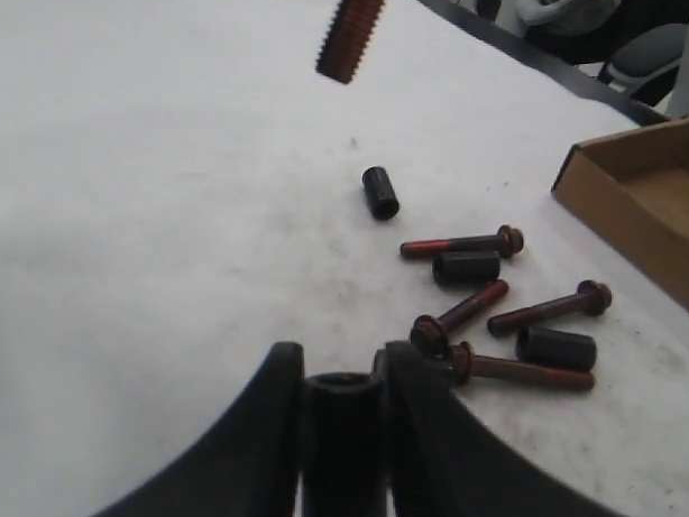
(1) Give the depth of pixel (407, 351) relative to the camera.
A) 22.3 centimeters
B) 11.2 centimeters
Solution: B)
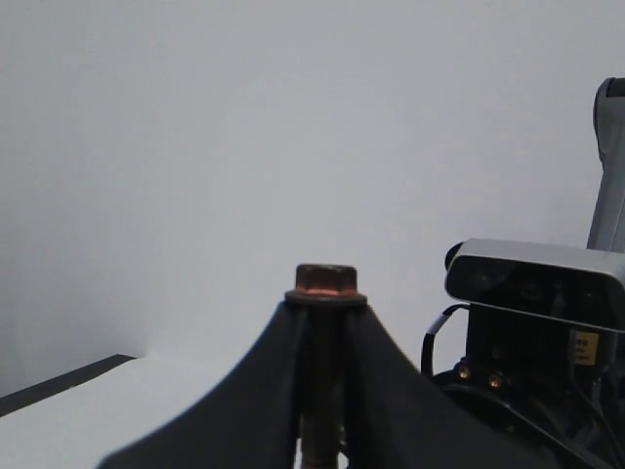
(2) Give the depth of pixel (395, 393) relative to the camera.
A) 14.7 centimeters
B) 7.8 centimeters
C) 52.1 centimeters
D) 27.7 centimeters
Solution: B)
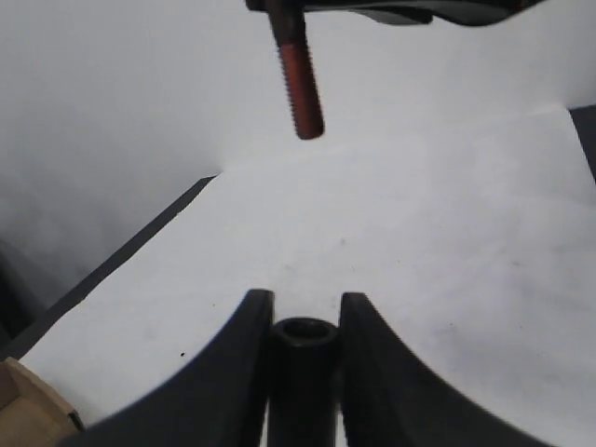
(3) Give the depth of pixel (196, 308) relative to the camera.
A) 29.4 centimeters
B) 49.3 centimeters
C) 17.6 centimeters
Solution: B)
